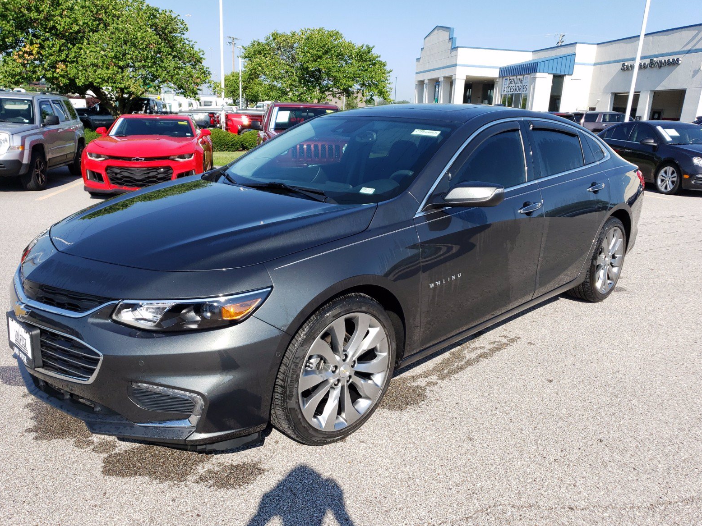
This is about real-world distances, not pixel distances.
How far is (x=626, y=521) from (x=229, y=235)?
2.22m

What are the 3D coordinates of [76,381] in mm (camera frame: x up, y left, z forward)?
(-528, 1215, 2519)

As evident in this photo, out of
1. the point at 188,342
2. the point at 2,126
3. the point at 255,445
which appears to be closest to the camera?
the point at 188,342

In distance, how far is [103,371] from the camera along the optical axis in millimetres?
2431

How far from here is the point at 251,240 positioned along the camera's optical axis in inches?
107

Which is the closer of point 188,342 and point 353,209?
point 188,342

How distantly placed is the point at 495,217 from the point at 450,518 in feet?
6.22

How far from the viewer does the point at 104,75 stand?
67.4ft

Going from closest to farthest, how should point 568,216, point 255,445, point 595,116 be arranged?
1. point 255,445
2. point 568,216
3. point 595,116

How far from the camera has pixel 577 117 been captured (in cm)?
2717

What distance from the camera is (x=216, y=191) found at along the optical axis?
11.9 feet

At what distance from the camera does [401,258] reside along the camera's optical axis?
303cm

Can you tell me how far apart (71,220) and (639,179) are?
193 inches

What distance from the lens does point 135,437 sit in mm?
2449

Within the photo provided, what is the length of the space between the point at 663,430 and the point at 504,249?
54.5 inches

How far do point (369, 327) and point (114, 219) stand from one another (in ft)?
5.05

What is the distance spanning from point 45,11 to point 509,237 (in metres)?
21.2

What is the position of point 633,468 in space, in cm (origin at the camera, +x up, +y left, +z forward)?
(-103, -142, 284)

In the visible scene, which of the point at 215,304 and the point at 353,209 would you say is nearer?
the point at 215,304

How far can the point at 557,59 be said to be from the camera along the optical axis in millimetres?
44707

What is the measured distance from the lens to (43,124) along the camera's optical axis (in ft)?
36.2

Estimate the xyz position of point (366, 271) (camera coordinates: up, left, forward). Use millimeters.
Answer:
(-43, -78, 2841)

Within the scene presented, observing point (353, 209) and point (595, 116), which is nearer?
point (353, 209)
